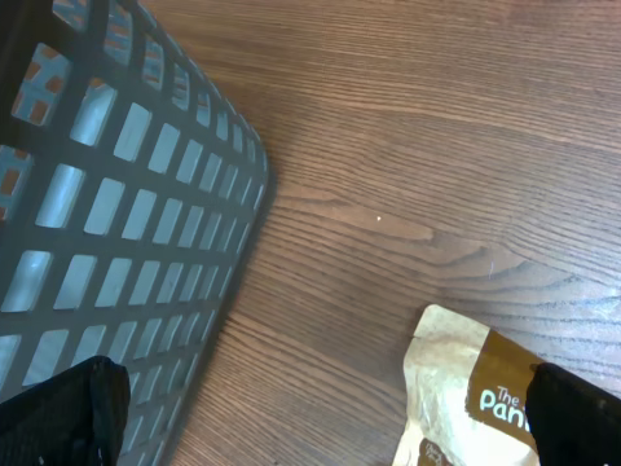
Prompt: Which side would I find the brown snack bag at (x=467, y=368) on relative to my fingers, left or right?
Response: right

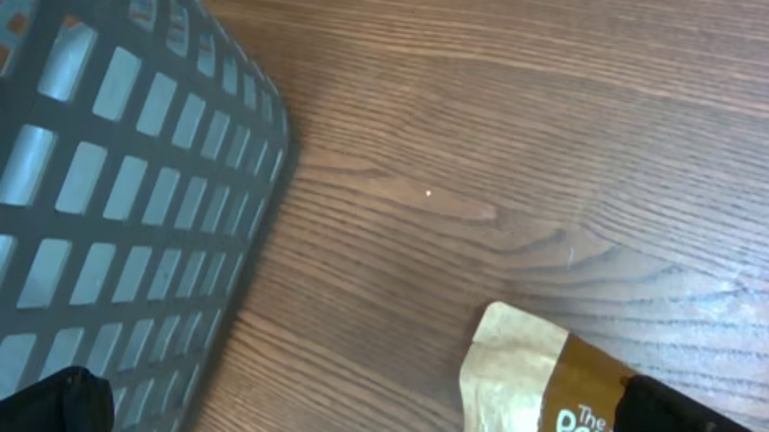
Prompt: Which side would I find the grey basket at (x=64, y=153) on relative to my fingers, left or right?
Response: left

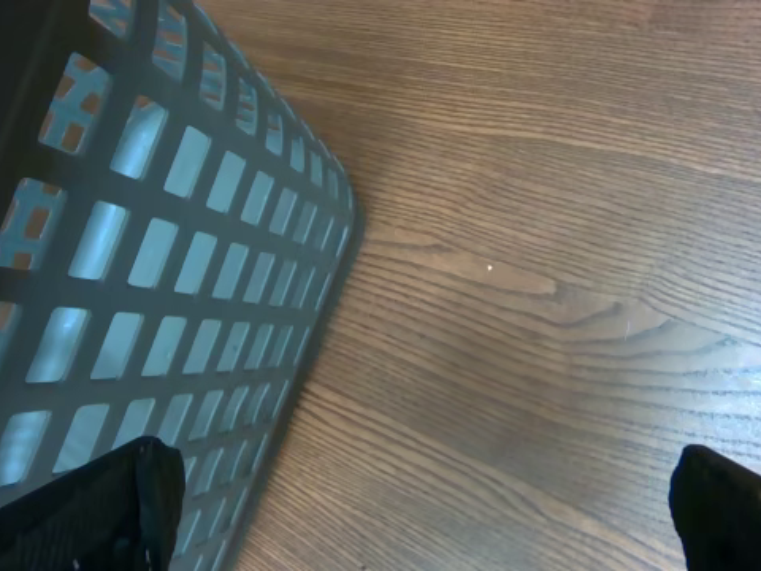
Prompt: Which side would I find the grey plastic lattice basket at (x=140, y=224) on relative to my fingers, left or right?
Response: left

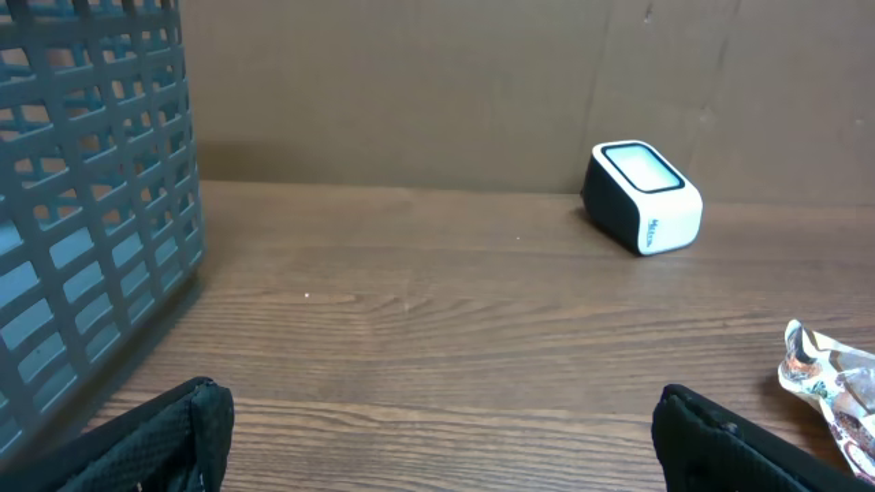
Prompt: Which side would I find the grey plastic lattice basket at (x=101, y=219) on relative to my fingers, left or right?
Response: left

